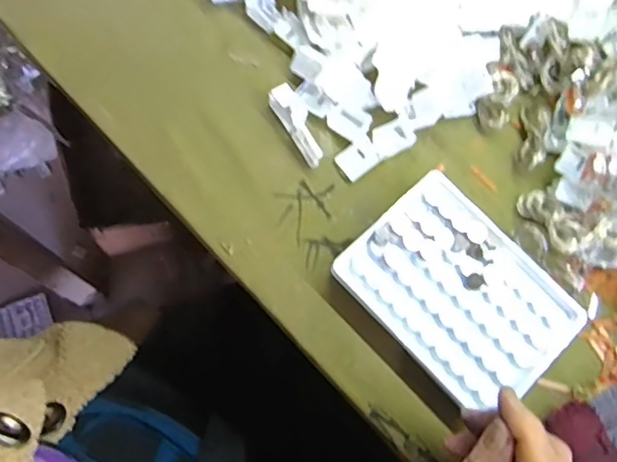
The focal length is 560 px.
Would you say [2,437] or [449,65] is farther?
[449,65]

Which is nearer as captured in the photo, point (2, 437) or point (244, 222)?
point (2, 437)

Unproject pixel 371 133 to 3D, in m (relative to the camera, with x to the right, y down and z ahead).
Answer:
(0.043, -0.065, 0.375)

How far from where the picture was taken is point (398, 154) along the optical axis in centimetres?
37.7

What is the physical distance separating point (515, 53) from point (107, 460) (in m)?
0.396

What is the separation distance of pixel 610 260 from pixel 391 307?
15.5 cm

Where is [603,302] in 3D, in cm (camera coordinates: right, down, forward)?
(19.2, 4.7, 36.1)

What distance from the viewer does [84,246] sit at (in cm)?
106.7

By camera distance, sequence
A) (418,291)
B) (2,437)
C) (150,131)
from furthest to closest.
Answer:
1. (150,131)
2. (418,291)
3. (2,437)

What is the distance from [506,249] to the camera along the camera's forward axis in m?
0.343

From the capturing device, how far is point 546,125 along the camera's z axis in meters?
0.381

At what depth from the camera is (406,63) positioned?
1.232ft

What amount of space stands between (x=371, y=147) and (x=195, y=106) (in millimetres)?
122

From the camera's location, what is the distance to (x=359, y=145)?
37.3 cm

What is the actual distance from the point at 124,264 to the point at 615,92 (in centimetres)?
87.8

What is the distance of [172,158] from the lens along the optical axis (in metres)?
0.368

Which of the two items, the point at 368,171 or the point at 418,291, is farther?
the point at 368,171

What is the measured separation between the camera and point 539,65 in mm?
389

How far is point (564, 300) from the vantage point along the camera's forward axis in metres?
0.339

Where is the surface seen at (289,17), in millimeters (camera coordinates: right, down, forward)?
(-13, -151, 395)

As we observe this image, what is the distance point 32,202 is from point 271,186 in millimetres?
935

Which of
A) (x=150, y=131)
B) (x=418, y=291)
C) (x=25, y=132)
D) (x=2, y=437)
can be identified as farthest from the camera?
(x=25, y=132)

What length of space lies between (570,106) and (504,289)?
0.135 metres
